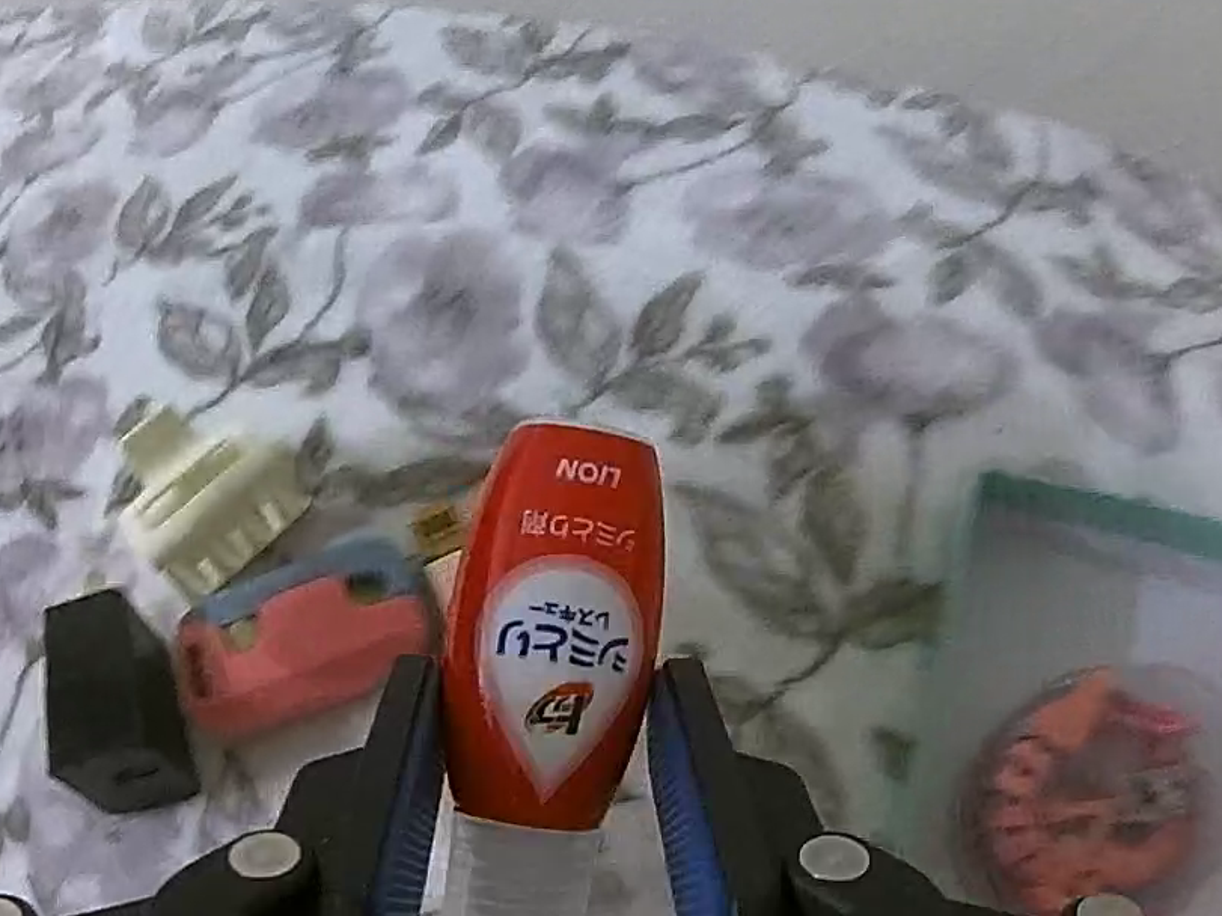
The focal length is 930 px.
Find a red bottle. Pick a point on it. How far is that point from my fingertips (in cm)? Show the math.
Where the fingertips would meet: pixel (544, 693), depth ≈ 12.9 cm
Red bottle: pixel (558, 603), depth ≈ 10.8 cm
Forward = object depth - fingertip depth = 10.8 - 12.9 = -2.1 cm
Right of the fingertips ≈ 0.1 cm
Down from the fingertips ≈ -1.7 cm
Total distance = √(forward² + right² + down²) = √((-2.1)² + 0.1² + (-1.7)²) = 2.7 cm
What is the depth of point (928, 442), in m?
0.267
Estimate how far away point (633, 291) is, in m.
0.306
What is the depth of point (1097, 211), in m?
0.313
